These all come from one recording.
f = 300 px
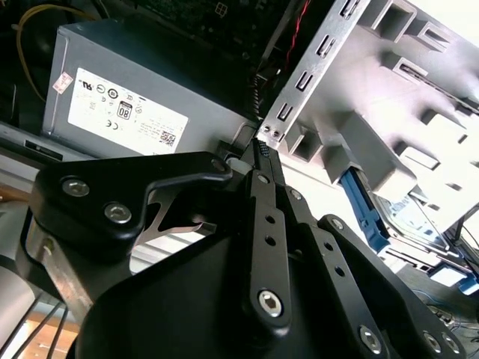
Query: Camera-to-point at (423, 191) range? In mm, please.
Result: 413mm
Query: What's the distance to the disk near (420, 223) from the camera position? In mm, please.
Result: 304mm
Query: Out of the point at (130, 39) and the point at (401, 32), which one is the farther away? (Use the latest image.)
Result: the point at (401, 32)
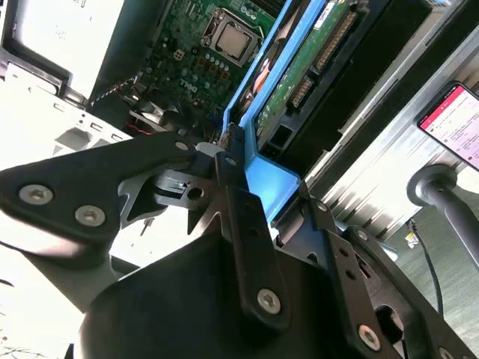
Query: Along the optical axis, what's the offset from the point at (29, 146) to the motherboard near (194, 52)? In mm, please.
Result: -95mm
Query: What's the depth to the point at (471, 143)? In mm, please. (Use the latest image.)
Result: 454mm
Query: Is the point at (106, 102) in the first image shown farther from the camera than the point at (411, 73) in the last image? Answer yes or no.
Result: no
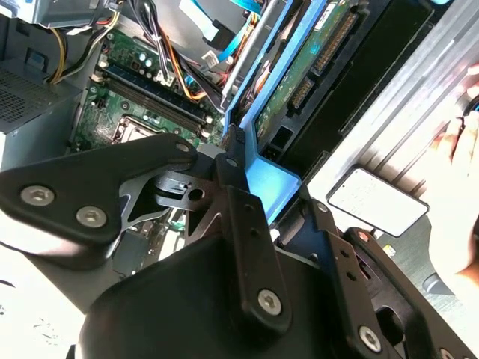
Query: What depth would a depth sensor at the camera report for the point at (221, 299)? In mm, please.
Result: 67mm
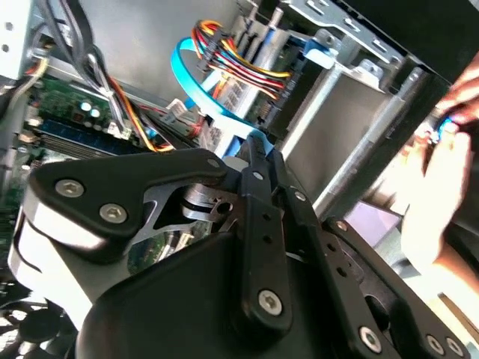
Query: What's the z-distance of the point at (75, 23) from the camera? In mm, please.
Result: 167mm
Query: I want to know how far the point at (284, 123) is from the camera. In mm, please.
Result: 193mm
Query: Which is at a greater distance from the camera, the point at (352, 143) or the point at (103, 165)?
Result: the point at (352, 143)
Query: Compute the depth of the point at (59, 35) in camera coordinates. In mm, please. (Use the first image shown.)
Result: 179mm
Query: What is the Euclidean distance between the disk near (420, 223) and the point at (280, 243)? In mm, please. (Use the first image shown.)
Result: 283mm
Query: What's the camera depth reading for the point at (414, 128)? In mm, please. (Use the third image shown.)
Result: 422mm
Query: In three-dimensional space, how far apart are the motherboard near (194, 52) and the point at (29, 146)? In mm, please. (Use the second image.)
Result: 328mm
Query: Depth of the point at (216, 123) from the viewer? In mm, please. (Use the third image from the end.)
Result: 440mm
